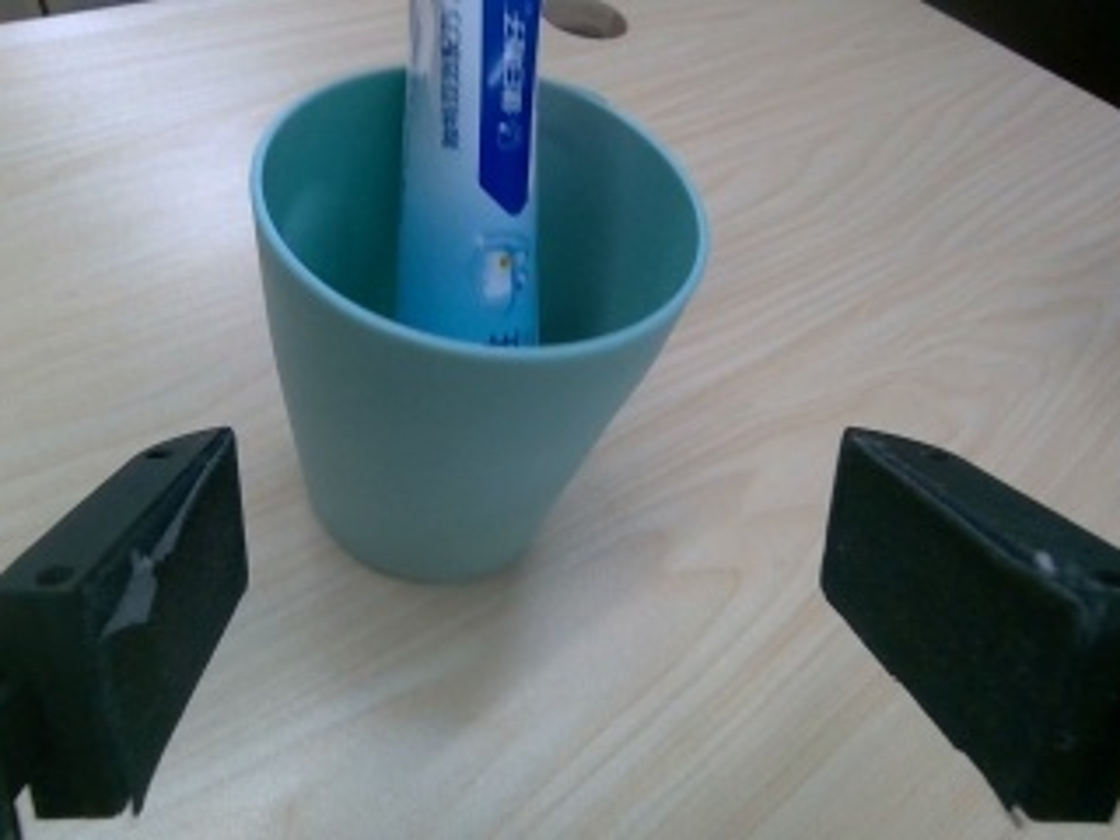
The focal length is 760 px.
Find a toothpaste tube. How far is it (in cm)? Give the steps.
Pixel: (467, 239)
Edge pixels: (405, 172), (535, 173)
Apparent span = √((535 − 405)² + (173 − 172)²) = 130 px
Physical span ≈ 2.4 cm
Depth = focal length × physical span ÷ apparent span = 760 × 2.4 ÷ 130 = 14.0 cm
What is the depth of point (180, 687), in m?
0.080
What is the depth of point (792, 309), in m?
0.291
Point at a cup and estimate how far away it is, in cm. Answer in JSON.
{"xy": [446, 428], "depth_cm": 13.7}
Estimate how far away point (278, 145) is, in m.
0.146
